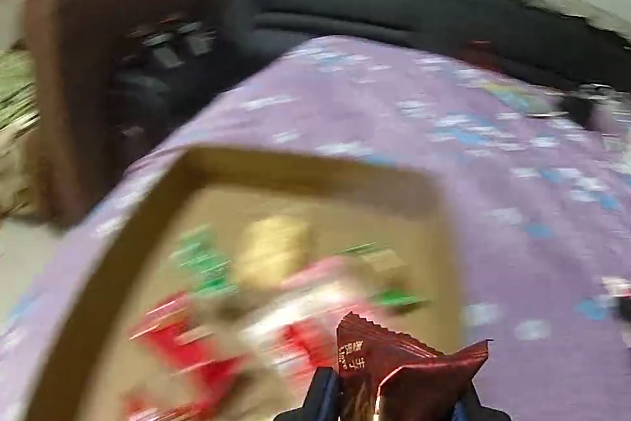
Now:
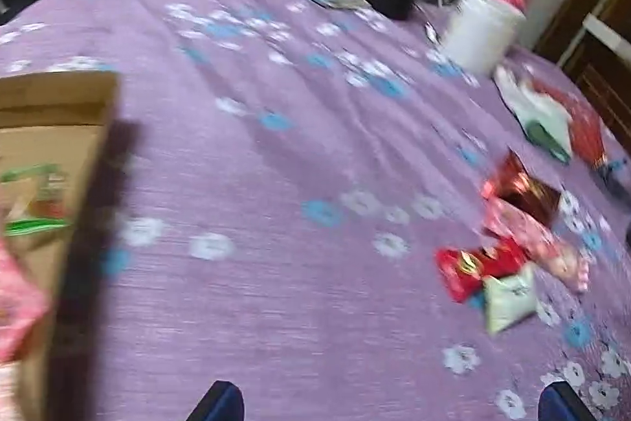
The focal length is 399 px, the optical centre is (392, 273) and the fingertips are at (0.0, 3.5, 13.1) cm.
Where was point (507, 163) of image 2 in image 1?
out of view
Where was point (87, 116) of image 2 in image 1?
[408, 208]
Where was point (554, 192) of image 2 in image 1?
out of view
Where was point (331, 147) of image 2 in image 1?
[582, 256]
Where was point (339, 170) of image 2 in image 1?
[592, 275]
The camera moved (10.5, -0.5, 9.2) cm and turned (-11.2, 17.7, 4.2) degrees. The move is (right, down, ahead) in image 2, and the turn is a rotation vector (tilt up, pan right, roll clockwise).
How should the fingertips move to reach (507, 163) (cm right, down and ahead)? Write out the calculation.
Match in image 1: out of view, so can't triangulate
Estimated depth: about 31.0 cm
Right of the camera: about 9.5 cm
Down from the camera: about -9.0 cm
Offset = (right, down, depth) - fingertips = (9.5, -9.0, 31.0) - (0.0, 3.5, 13.1) = (9.5, -12.5, 17.9) cm
Between the fingers? no
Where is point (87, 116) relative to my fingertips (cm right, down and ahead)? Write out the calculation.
Match in image 1: (408, 208)
Lens distortion: too large to triangulate
Estimated depth: about 19.3 cm
Right of the camera: about -20.4 cm
Down from the camera: about -10.5 cm
Offset = (right, down, depth) - fingertips = (-20.4, -10.5, 19.3) - (0.0, 3.5, 13.1) = (-20.4, -14.0, 6.2) cm
Between the fingers? no
